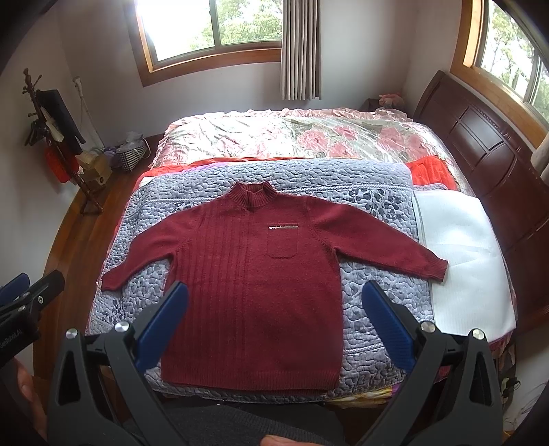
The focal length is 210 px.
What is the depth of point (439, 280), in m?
0.502
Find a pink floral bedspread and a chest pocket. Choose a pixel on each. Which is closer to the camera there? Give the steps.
Pink floral bedspread: pixel (309, 137), depth ≈ 121.2 cm
Chest pocket: pixel (282, 242), depth ≈ 58.7 cm
Depths: 58.7 < 121.2
Answer: chest pocket
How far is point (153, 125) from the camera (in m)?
1.886
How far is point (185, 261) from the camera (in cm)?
55.8
